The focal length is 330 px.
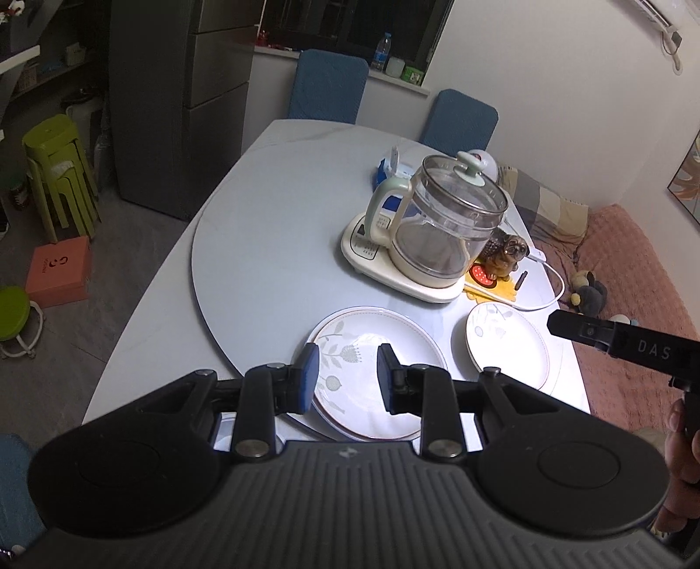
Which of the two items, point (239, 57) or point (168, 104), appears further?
point (239, 57)

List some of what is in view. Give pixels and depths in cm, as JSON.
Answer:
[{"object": "smaller white plate", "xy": [507, 345], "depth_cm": 54.1}, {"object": "table", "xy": [263, 246], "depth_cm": 56.5}]

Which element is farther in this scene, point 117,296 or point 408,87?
point 408,87

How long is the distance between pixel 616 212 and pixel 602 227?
0.152 meters

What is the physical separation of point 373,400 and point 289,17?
6.156 feet

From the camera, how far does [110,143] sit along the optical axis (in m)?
1.396

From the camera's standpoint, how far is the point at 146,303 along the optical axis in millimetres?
445

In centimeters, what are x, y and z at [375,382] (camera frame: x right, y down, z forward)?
(3.4, 14.2, 41.2)

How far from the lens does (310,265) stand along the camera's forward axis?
564 millimetres

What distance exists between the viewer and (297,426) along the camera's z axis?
38.7 centimetres

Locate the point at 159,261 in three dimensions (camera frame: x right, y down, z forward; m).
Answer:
(-0.932, -0.056, 1.422)

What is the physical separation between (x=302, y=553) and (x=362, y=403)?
373 mm

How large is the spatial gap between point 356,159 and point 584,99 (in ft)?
5.037

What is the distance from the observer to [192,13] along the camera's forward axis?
856 millimetres

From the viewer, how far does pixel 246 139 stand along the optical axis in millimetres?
1832

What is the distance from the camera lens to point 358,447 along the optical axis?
61mm

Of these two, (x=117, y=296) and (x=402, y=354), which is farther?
(x=117, y=296)

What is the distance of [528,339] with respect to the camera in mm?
546
